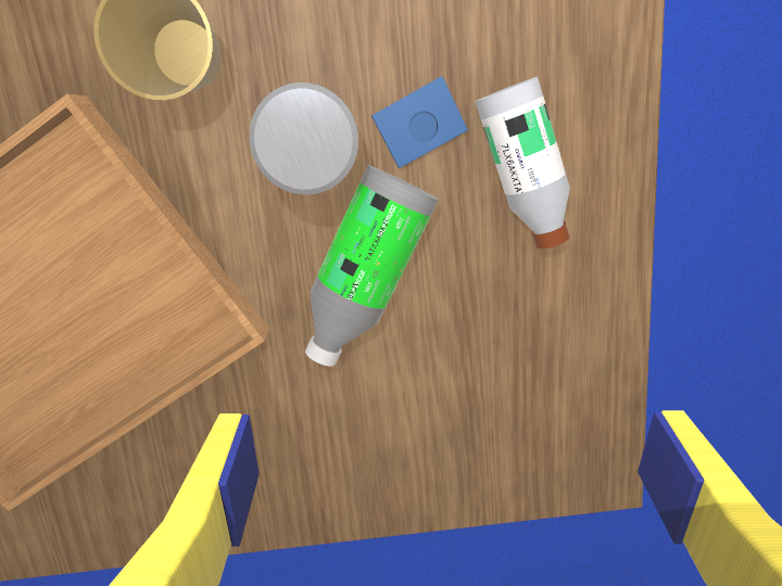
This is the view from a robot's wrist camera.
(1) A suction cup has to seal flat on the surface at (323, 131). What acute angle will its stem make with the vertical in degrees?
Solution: 0°
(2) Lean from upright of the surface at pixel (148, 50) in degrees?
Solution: 9°
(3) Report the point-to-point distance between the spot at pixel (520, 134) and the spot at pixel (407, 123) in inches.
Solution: 3.8 in
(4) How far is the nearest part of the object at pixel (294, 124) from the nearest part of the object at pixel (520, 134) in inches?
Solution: 3.9 in
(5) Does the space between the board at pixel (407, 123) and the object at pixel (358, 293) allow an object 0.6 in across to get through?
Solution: No
